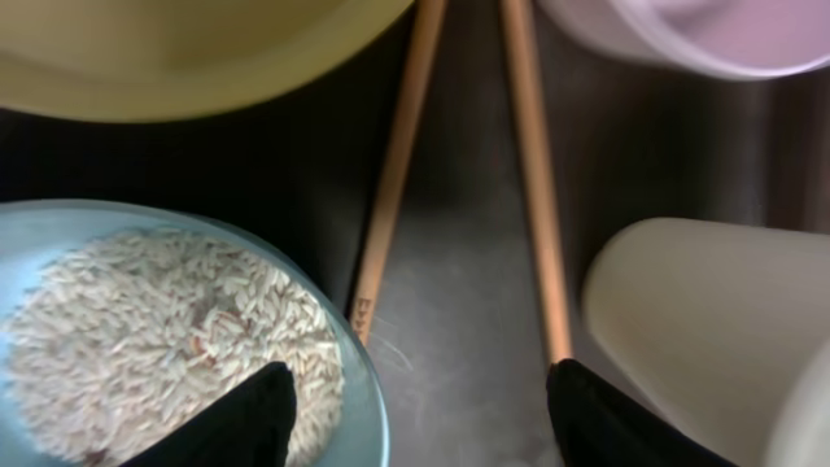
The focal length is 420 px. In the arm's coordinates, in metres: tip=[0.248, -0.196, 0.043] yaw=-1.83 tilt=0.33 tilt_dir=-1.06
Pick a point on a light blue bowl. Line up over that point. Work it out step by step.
Light blue bowl: pixel (47, 227)
Where the gripper would land: (381, 301)
Error right in the image ≈ -0.085 m
Error up in the image ≈ 0.032 m
Image right, in the arm's axes = (cos(yaw), sin(yaw)) = (cos(-1.83), sin(-1.83)) = (-0.256, -0.967)
Image up, in the arm's axes = (-sin(yaw), cos(yaw)) = (0.967, -0.256)
Move = error right × image right + error up × image up = -0.085 × (-0.256, -0.967) + 0.032 × (0.967, -0.256) = (0.053, 0.074) m
Target = tip + move = (0.248, -0.196) + (0.053, 0.074) = (0.301, -0.122) m
Length of the move = √(0.053² + 0.074²) = 0.091 m
Lined up before the move (within 0.02 m)? 0.091 ≥ 0.02, so no
